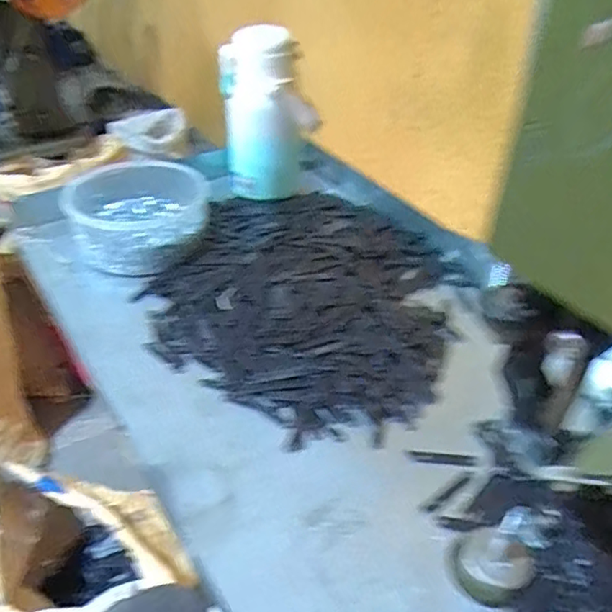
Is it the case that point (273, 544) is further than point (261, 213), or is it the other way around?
point (261, 213)

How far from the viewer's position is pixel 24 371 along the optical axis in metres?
1.497

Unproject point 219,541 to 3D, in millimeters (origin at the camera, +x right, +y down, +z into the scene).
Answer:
(-58, 156, 381)

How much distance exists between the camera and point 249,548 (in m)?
0.379

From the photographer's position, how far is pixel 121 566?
48.29 inches

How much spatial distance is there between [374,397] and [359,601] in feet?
0.548

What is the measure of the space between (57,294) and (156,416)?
0.226m

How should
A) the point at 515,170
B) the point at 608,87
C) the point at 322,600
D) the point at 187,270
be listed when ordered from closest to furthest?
the point at 608,87, the point at 515,170, the point at 322,600, the point at 187,270

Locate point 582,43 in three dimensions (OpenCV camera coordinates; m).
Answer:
(0.082, -0.078, 0.171)

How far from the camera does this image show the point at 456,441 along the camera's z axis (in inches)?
17.81

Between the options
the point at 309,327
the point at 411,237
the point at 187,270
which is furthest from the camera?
the point at 411,237

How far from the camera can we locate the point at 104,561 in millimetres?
1221

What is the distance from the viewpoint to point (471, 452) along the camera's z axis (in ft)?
1.455

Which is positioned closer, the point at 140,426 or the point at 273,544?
the point at 273,544

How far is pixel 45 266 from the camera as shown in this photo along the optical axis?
0.630m

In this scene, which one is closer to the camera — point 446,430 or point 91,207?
point 446,430

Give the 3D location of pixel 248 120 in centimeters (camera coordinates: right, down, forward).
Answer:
(-7.2, -22.9, 70.9)

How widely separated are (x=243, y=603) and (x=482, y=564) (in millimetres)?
151

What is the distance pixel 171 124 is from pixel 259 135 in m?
1.767

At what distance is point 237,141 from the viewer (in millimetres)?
731

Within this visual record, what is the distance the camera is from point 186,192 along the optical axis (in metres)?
0.795

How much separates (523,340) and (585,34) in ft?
0.463

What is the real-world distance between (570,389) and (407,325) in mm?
276
